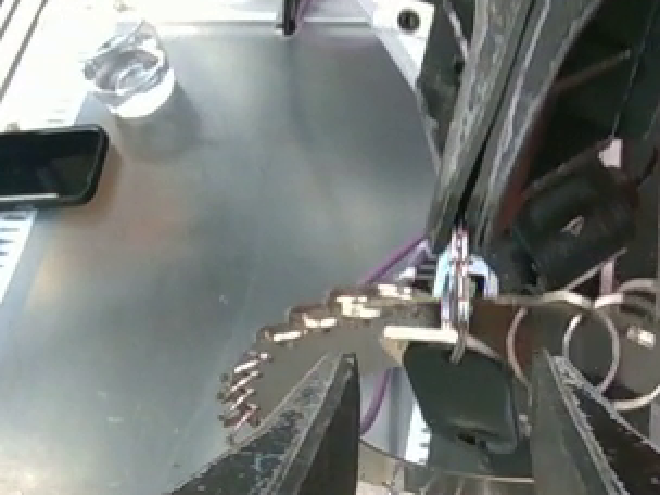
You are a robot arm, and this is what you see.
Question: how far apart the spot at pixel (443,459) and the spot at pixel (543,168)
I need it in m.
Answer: 0.070m

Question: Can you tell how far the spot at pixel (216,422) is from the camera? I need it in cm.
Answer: 66.3cm

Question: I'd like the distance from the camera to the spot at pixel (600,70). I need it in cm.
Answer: 20.9cm

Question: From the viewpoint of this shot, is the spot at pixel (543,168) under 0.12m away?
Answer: Nope

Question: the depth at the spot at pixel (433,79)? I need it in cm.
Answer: 23.1cm

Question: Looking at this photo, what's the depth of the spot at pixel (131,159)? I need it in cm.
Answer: 80.8cm

